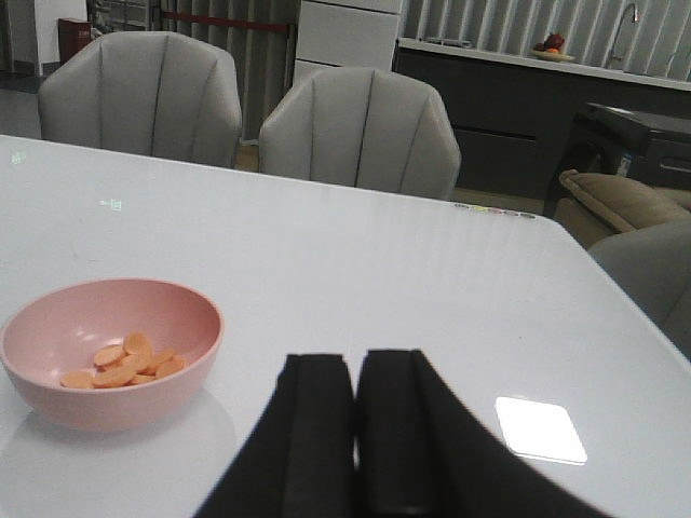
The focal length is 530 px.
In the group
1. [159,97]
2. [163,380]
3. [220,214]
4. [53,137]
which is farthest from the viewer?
[159,97]

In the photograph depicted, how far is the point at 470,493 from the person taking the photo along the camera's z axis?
0.069 m

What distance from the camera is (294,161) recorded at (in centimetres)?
126.8

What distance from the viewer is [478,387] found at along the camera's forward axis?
439 mm

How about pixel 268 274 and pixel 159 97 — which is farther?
pixel 159 97

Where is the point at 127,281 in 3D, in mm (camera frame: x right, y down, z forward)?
(-165, 27, 409)

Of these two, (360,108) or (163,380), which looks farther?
(360,108)

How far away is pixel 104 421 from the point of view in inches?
11.80

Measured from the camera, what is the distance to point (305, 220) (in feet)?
2.400

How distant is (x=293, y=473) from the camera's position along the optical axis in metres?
0.074

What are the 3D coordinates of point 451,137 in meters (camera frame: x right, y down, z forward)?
(0.251, -0.250, 1.226)

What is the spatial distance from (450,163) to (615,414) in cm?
83.9

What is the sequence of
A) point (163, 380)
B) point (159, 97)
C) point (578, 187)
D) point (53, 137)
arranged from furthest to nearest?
point (578, 187) → point (159, 97) → point (53, 137) → point (163, 380)

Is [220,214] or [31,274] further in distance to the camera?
[220,214]

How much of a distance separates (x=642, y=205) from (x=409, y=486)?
4.793 ft

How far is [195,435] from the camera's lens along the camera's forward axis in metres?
0.348

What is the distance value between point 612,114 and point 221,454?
75.44 inches

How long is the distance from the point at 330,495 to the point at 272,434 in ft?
0.052

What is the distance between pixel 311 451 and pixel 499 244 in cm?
71.1

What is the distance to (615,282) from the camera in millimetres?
720

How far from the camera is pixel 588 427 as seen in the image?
41.2 cm

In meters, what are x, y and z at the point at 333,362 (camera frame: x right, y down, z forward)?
(-0.002, 0.023, 0.104)
